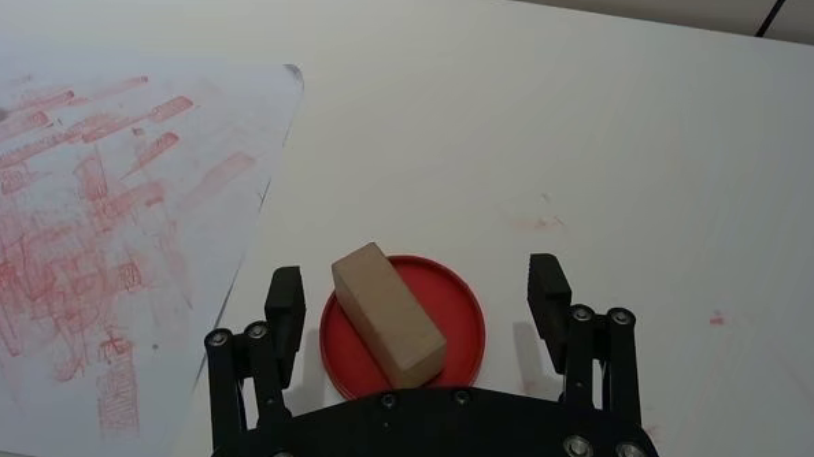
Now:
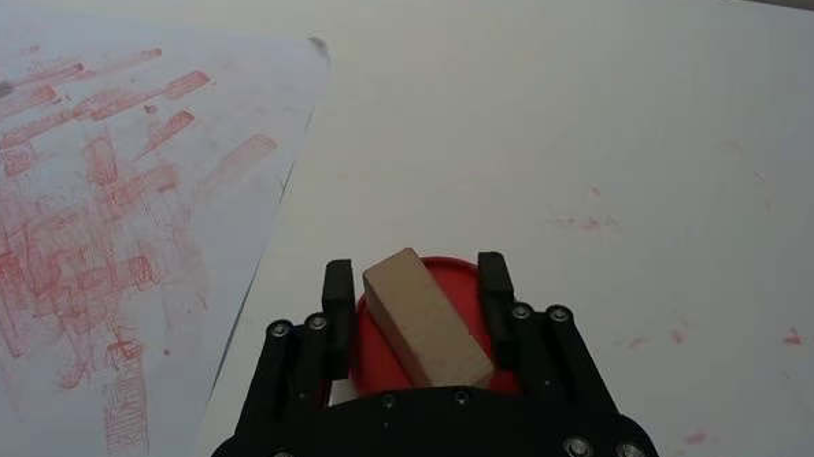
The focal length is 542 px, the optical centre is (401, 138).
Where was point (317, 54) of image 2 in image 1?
[292, 78]
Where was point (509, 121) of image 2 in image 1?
[466, 135]
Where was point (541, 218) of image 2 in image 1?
[496, 220]
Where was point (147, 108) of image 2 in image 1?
[134, 130]
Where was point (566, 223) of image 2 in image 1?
[518, 224]
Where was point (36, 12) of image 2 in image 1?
[29, 45]
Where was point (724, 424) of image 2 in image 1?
[655, 393]
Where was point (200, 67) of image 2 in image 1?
[184, 92]
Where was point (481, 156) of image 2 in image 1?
[442, 167]
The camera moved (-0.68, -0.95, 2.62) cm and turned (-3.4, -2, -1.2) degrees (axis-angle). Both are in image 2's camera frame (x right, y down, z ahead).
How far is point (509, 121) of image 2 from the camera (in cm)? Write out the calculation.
Same point in image 1: (466, 135)
Lens distortion: small
With the camera's turn undone = (466, 135) rotated by (3.4, 2, 1.2) degrees = (486, 104)
Parallax in x = 486 - 509 = -23 px
Pixels from centre = 486 - 401 = 85 px
Depth = (focal length * move right - pixels from centre * move ahead) / parallax = (542 * (-0.68) - 85 * 2.62) / (-23) = (-368.56 - 222.7) / (-23) = -591.26 / (-23) = 25.7 cm
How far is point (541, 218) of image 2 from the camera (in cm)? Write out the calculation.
Same point in image 1: (496, 220)
Lens distortion: small
With the camera's turn undone = (496, 220) rotated by (3.4, 2, 1.2) degrees = (513, 190)
Parallax in x = 513 - 541 = -28 px
Pixels from centre = 513 - 401 = 112 px
Depth = (focal length * move right - pixels from centre * move ahead) / parallax = (542 * (-0.68) - 112 * 2.62) / (-28) = (-368.56 - 293.44) / (-28) = -662 / (-28) = 23.6 cm
